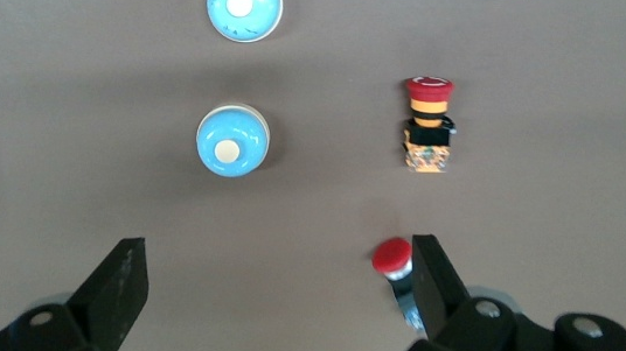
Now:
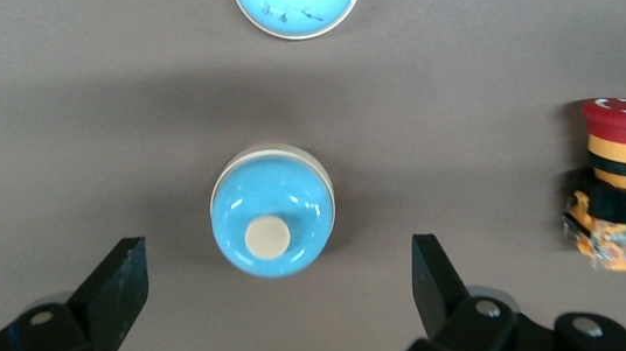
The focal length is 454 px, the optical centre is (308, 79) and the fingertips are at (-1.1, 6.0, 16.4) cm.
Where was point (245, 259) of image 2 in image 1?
[215, 164]
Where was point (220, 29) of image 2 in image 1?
[201, 36]
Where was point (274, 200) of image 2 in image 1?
[231, 132]
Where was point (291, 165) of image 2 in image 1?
[242, 114]
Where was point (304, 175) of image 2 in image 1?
[249, 120]
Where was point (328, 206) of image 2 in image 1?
[263, 137]
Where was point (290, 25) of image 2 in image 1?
[239, 35]
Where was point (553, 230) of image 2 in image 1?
[395, 153]
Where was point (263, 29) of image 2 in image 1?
[226, 37]
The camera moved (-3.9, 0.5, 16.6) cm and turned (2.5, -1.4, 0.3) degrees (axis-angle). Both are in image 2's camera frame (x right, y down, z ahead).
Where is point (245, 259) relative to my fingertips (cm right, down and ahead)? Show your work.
In image 1: (215, 164)
Lens distortion: small
Corrected for the turn = (215, 164) rotated by (-2.5, 1.4, -0.3) degrees = (226, 185)
Parallax in y = 185 − 259 = -74 px
Pixels from centre = 185 − 79 = 106 px
Depth = (focal length × move down − pixels from centre × move ahead) / parallax = (454 × 0.5 − 106 × 16.6) / (-74) = (227 − 1759.6) / (-74) = -1532.6 / (-74) = 20.7 cm
Right of the camera = (x − centre x) × depth / focal length = (245 − 308) × 20.7 / 454 = -2.9 cm
Down from the camera = (y − centre y) × depth / focal length = (259 − 79) × 20.7 / 454 = 8.2 cm
Offset = (right, down, depth) − fingertips = (-2.9, 8.2, 20.7) − (-1.1, 6.0, 16.4) = (-1.8, 2.2, 4.3) cm
Is that point where the fingertips would close? no
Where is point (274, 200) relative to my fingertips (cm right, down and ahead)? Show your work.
In image 1: (231, 132)
Lens distortion: small
Corrected for the turn = (231, 132) rotated by (-2.5, 1.4, -0.3) degrees = (242, 152)
Parallax in y = 152 − 200 = -48 px
Pixels from centre = 152 − 79 = 73 px
Depth = (focal length × move down − pixels from centre × move ahead) / parallax = (454 × 0.5 − 73 × 16.6) / (-48) = (227 − 1211.8) / (-48) = -984.8 / (-48) = 20.5 cm
Right of the camera = (x − centre x) × depth / focal length = (274 − 308) × 20.5 / 454 = -1.5 cm
Down from the camera = (y − centre y) × depth / focal length = (200 − 79) × 20.5 / 454 = 5.5 cm
Offset = (right, down, depth) − fingertips = (-1.5, 5.5, 20.5) − (-1.1, 6.0, 16.4) = (-0.4, -0.5, 4.1) cm
Is that point where the fingertips would close? no
